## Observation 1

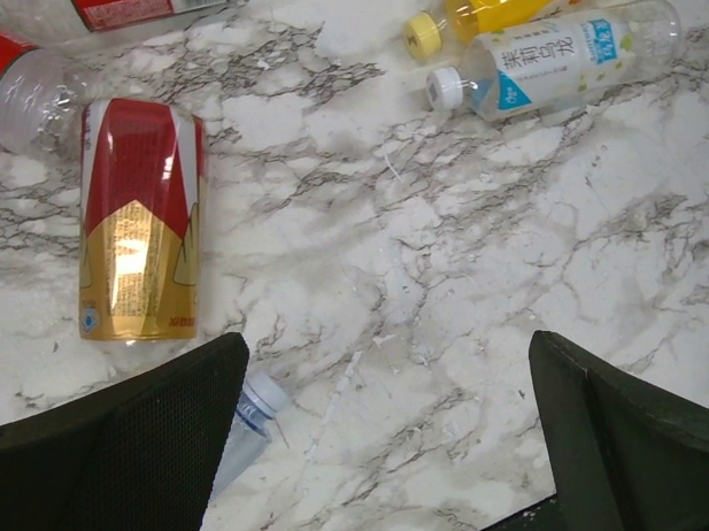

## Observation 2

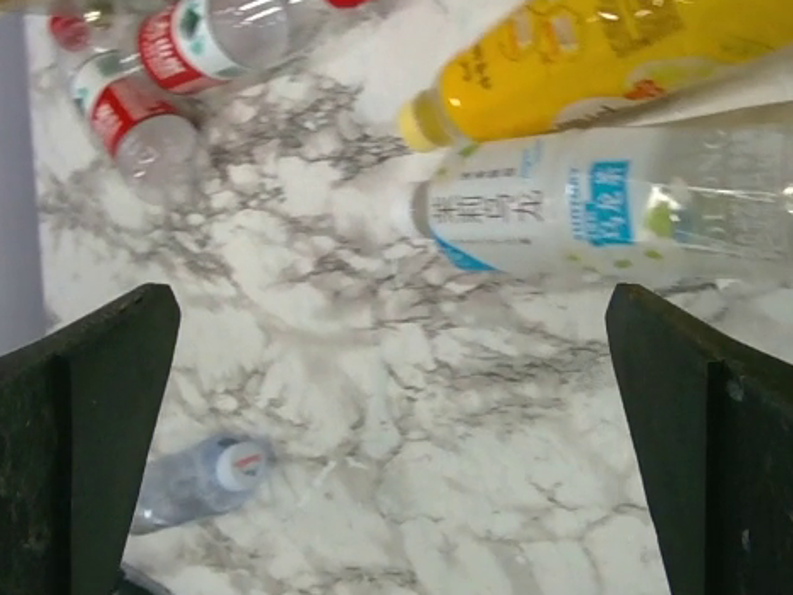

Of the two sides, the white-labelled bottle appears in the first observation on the right.
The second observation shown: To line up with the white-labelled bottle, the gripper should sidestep left.
